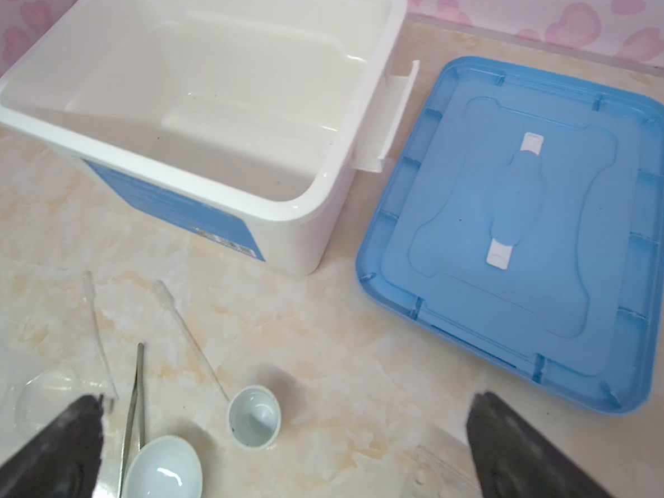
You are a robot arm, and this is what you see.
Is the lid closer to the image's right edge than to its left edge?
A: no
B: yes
B

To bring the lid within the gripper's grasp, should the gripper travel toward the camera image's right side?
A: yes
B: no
A

